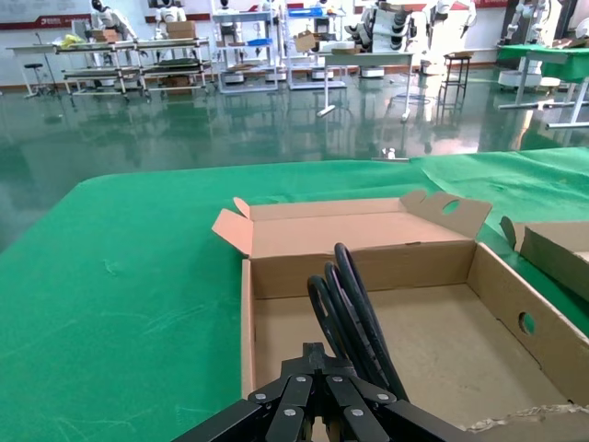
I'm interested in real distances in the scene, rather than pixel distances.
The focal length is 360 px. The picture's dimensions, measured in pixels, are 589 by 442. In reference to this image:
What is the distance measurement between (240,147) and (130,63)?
2.773 m

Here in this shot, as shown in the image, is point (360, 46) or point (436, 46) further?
point (436, 46)

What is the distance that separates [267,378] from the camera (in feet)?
0.945

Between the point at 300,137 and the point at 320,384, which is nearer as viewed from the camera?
the point at 320,384

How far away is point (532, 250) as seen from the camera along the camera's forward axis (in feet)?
1.365

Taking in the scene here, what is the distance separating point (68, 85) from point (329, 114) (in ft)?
12.251

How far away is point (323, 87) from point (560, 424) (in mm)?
4841

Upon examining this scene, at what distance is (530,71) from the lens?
412.4 centimetres

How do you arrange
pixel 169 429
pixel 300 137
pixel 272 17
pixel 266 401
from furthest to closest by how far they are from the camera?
pixel 272 17
pixel 300 137
pixel 169 429
pixel 266 401

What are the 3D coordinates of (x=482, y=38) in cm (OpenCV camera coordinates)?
(275.6, -261.5, 516.2)

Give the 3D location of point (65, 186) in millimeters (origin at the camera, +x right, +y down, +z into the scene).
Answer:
(-1582, -229, 2504)

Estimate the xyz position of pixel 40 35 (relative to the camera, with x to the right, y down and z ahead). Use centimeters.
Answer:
(-334.4, -244.6, 475.6)

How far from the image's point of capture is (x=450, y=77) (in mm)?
4727

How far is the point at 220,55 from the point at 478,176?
184.92 inches

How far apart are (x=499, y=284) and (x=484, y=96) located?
4.710 m

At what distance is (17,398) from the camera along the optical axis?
28.0 centimetres

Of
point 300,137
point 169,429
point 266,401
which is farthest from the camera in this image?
point 300,137

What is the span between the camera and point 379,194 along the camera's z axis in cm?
60.1

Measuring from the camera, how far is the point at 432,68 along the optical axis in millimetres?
4823

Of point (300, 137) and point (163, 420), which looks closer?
point (163, 420)

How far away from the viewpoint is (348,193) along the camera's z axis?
24.00 inches

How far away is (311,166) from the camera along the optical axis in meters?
0.738

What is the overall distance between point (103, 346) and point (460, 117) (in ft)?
12.687
